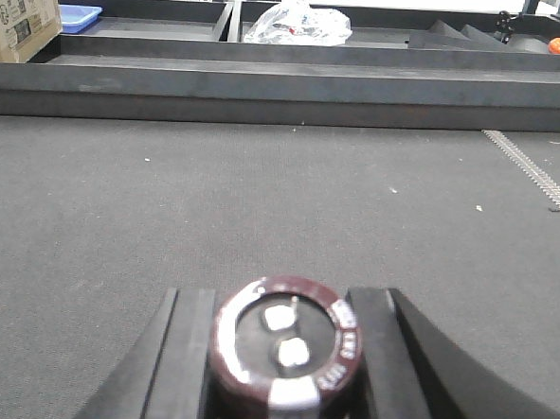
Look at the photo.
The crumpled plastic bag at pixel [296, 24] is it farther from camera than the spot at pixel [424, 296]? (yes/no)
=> yes
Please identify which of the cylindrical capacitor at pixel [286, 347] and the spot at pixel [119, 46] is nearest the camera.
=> the cylindrical capacitor at pixel [286, 347]
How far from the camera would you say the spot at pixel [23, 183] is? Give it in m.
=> approx. 0.545 m
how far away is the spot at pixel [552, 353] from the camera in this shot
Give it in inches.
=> approx. 15.5 in
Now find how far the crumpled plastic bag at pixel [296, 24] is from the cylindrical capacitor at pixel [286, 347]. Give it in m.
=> approx. 1.348 m
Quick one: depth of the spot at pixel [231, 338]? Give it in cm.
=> approx. 9.1 cm
